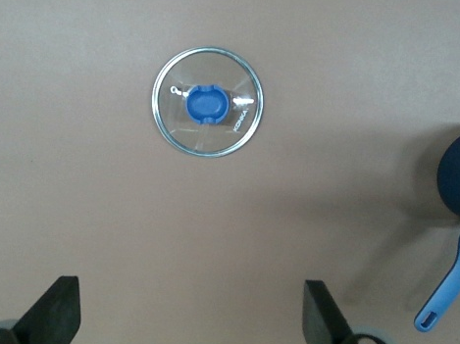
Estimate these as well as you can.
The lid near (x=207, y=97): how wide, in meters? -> It's about 0.172 meters across.
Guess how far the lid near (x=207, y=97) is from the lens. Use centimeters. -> 54.1 centimeters from the camera.
